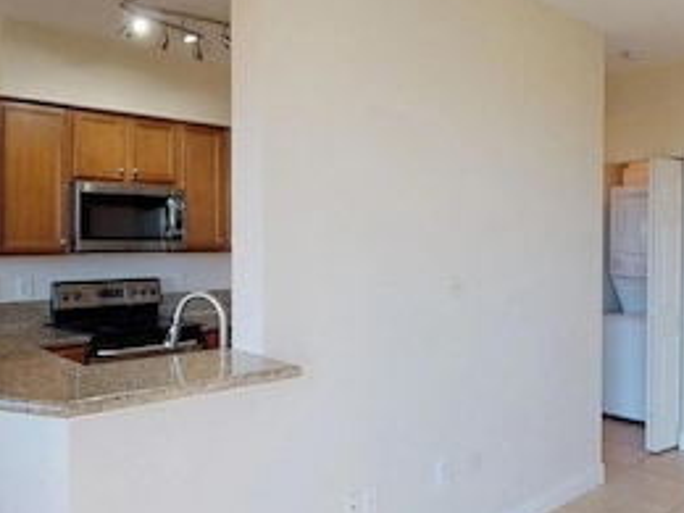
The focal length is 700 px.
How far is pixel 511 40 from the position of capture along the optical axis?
332cm

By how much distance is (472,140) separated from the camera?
3.11 meters

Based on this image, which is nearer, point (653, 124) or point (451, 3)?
point (451, 3)

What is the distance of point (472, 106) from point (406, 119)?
0.48m

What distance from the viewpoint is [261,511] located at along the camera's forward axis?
234 centimetres

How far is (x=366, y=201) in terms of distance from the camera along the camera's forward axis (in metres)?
2.62

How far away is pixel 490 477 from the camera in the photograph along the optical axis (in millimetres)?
3267

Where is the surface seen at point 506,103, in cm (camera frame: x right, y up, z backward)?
(77, 72, -331)

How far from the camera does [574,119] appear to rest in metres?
3.79

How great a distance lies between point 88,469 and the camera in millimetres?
1916

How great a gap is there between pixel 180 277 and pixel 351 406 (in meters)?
2.48

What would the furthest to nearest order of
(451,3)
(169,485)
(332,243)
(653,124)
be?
(653,124), (451,3), (332,243), (169,485)

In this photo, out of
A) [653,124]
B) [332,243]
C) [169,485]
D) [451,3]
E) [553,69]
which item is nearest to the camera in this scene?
[169,485]

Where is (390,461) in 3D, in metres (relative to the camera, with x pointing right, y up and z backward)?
(0.19, -0.80, -2.77)

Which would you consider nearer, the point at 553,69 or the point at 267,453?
the point at 267,453

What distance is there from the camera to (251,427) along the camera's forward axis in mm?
2300

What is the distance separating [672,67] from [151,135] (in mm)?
3412

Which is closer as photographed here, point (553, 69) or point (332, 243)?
point (332, 243)

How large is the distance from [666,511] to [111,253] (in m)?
3.44

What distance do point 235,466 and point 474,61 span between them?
1995 millimetres

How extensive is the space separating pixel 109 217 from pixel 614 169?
400cm

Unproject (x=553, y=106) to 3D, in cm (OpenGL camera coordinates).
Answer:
(109, 78, -363)

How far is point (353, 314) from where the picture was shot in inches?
102
